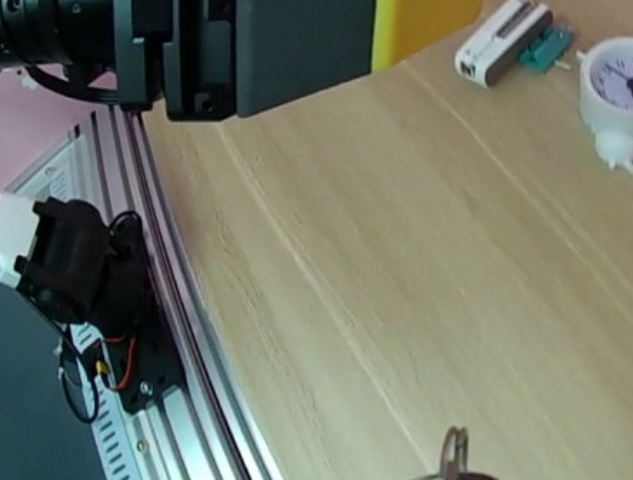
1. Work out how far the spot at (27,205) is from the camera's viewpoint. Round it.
43 centimetres.
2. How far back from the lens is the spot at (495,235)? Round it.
Roughly 44 centimetres.
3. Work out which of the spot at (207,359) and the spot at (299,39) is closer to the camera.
the spot at (299,39)
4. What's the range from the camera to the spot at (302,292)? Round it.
About 49 centimetres from the camera.
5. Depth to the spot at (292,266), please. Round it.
Roughly 50 centimetres from the viewpoint.
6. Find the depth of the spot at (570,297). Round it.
Around 40 centimetres.
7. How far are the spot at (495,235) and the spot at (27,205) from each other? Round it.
About 37 centimetres apart.
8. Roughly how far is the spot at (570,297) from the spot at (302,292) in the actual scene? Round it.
I'd say 21 centimetres.
